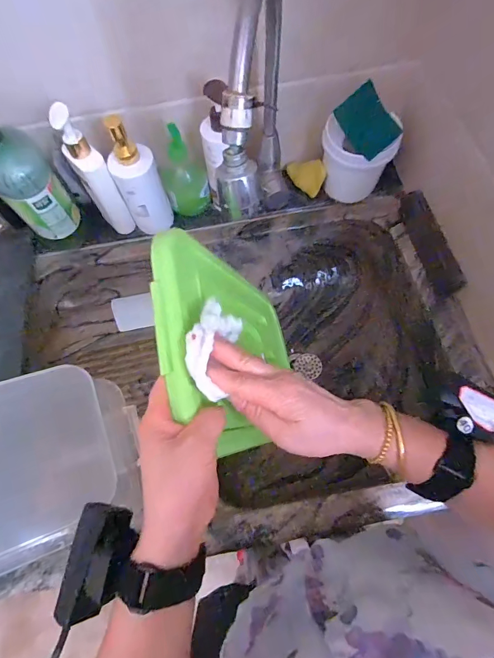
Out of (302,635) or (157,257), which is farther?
(157,257)

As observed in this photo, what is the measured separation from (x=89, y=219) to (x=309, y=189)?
0.44 m

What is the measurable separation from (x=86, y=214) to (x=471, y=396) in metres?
0.70

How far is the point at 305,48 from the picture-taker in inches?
31.77

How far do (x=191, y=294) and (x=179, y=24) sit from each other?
628mm

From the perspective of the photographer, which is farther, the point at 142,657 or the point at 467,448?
the point at 467,448

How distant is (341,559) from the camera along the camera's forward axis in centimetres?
32.1

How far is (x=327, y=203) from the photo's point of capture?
71.4 centimetres

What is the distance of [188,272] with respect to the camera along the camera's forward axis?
34.6 centimetres

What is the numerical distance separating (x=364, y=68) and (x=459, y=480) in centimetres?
81.3

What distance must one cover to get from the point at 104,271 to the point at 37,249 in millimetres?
124

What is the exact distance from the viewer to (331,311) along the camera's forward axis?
2.720 ft

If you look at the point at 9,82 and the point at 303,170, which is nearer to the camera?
the point at 303,170

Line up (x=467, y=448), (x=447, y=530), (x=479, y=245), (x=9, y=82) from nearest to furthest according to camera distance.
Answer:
(x=467, y=448) → (x=447, y=530) → (x=479, y=245) → (x=9, y=82)

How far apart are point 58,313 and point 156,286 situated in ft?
1.63

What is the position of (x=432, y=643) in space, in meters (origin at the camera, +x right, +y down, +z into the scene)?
(0.098, 0.167, 0.186)

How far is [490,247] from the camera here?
0.53 meters

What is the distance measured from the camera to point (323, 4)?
732 millimetres

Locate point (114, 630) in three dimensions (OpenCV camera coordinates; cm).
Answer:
(-8.7, 19.8, 23.0)

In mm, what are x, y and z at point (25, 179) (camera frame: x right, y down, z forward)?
(-331, -223, 524)

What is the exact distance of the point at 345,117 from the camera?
0.58 meters

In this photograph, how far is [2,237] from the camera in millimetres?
653

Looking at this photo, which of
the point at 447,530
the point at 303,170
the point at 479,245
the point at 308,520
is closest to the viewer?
the point at 447,530
